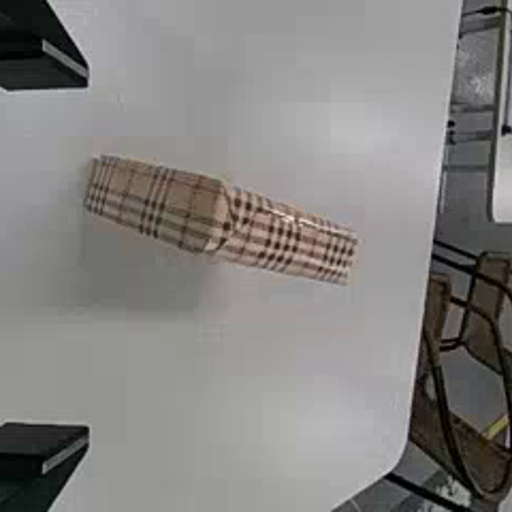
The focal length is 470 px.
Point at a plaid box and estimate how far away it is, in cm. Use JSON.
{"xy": [180, 208], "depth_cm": 18.8}
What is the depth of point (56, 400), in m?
0.24
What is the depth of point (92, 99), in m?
0.24
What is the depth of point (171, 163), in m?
0.28
